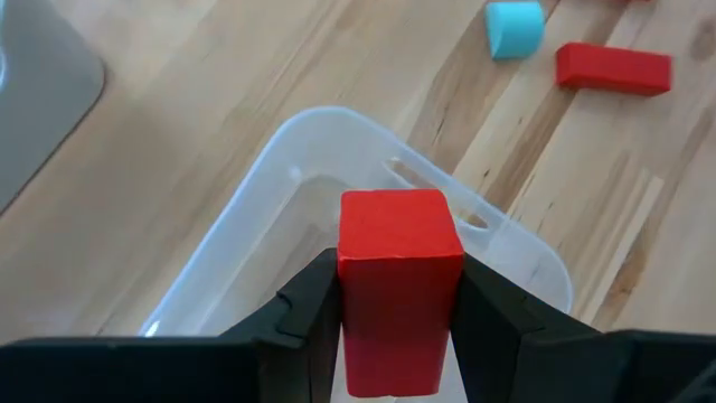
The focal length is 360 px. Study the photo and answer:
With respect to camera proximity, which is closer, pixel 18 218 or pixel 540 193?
pixel 18 218

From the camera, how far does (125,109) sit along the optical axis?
0.659 ft

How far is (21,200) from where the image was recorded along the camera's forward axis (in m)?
0.190

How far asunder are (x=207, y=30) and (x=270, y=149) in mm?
79

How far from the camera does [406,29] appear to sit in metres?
0.230

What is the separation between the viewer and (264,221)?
20.8 cm

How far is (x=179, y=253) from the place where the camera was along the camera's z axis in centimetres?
20.0

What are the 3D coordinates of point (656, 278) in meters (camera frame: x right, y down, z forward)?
(0.201, 0.050, 0.243)

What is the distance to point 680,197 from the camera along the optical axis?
0.823 ft

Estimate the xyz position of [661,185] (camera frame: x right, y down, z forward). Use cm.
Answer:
(21.0, -1.4, 24.9)

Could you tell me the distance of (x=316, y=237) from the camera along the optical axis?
21.1 cm

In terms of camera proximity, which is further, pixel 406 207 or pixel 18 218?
pixel 18 218

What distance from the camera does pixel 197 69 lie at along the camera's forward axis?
0.208 metres

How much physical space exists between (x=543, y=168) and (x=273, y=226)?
17.6cm

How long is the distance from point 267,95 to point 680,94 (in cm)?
28.8

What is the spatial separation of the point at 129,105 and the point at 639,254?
333mm

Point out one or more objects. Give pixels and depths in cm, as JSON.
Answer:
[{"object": "red block", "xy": [397, 246], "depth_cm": 8.5}]

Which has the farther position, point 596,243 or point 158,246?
point 596,243
